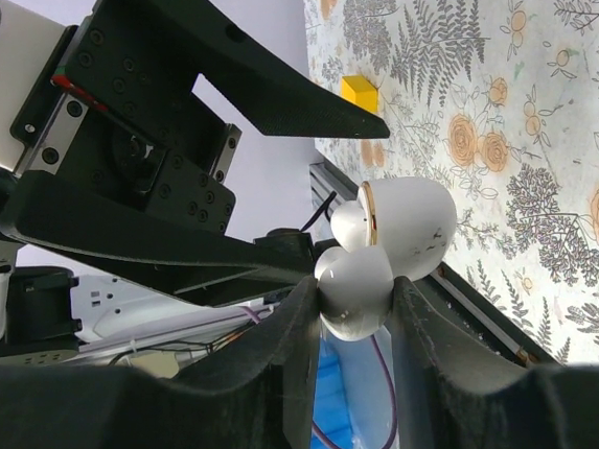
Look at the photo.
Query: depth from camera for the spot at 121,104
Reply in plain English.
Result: From the viewpoint of this photo, the spot at 121,104 is 188 mm away.
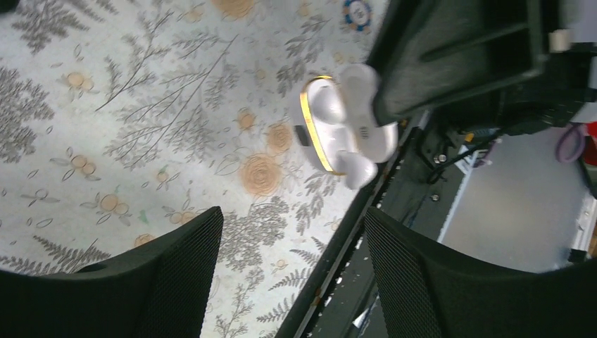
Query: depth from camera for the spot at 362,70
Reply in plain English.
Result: From the viewpoint of this photo, the spot at 362,70 is 149 mm away.
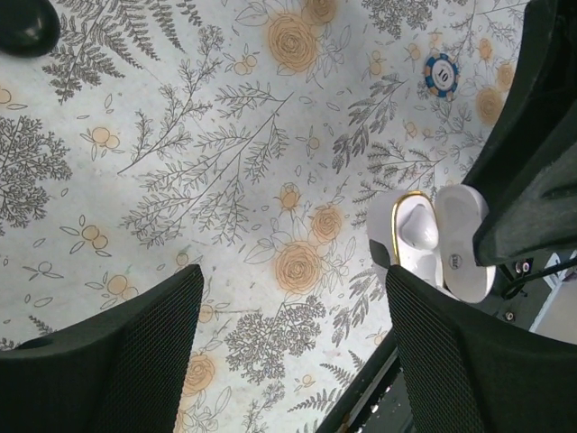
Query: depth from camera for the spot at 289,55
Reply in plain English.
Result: From the viewpoint of this photo, the spot at 289,55 is 295 mm away.
